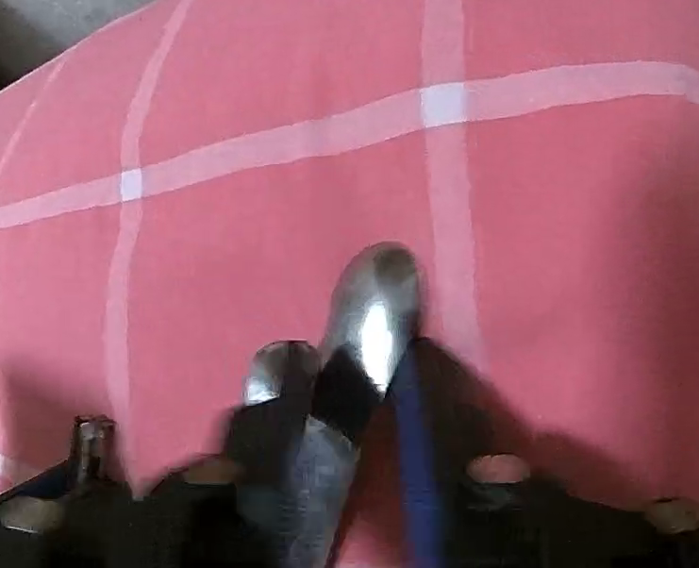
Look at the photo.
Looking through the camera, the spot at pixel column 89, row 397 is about 0.159 m away.
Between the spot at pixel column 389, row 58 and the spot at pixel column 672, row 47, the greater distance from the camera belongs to the spot at pixel column 389, row 58.
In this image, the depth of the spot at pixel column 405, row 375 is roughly 0.100 m.
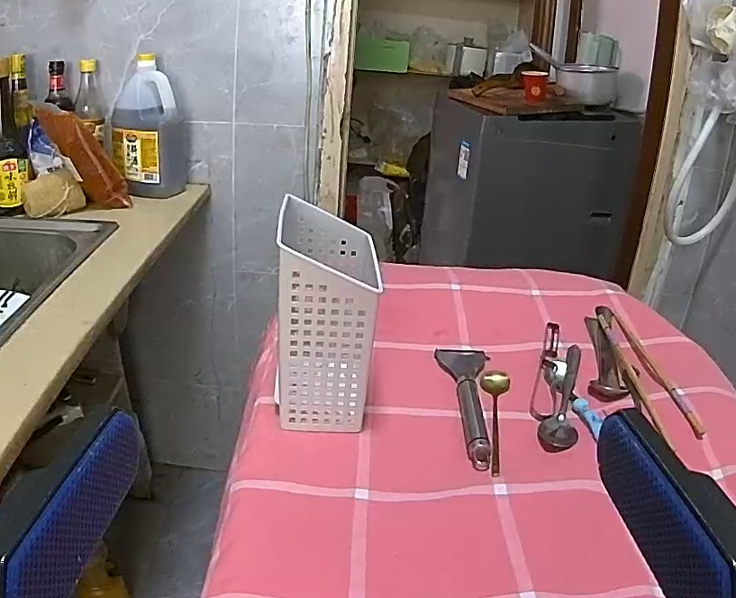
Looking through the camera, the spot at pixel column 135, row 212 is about 0.847 m away.
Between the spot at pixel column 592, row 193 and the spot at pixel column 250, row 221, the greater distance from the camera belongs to the spot at pixel column 592, row 193.
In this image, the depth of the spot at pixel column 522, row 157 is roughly 1.355 m.
